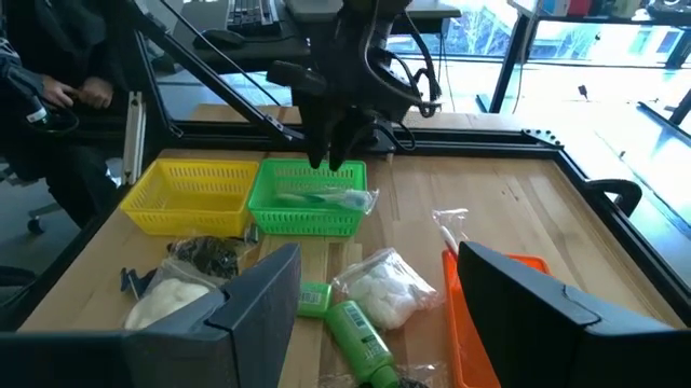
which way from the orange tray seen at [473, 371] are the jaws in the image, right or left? left
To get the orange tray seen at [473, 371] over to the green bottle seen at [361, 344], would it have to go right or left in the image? left
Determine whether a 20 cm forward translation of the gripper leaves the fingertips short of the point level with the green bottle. no
